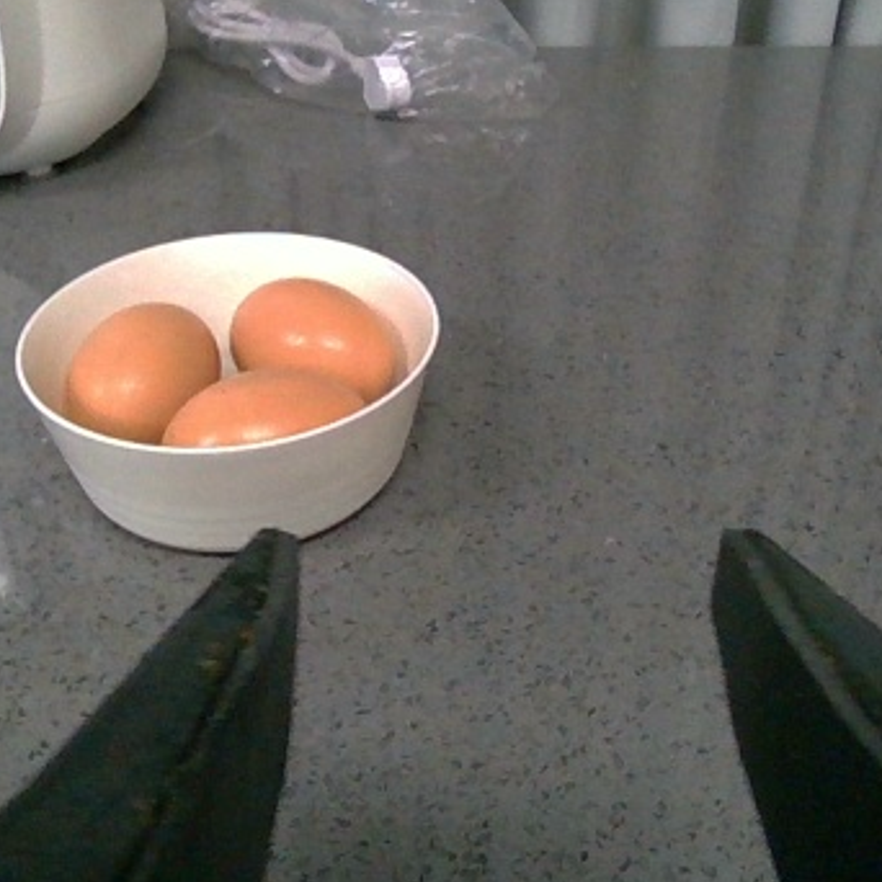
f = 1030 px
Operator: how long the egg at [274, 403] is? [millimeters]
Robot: 49
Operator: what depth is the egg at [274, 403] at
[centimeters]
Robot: 26.4
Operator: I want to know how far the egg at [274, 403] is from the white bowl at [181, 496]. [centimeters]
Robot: 3.3
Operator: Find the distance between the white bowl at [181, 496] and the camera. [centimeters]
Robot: 25.4
